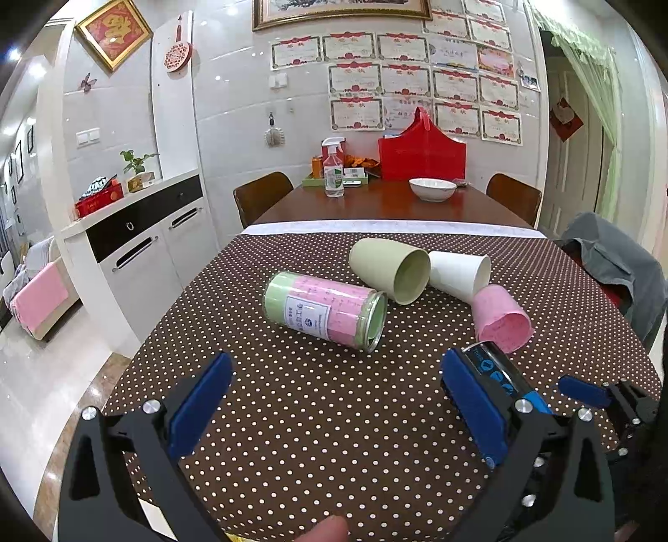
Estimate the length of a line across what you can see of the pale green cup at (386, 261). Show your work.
Physical size ≈ 12.2 cm
Opposite edges: (355, 243), (425, 285)
Size in the image = √((425 - 355)² + (285 - 243)²) = 82 px
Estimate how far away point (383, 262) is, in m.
0.332
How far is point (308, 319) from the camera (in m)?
0.274
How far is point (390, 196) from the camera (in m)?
0.866
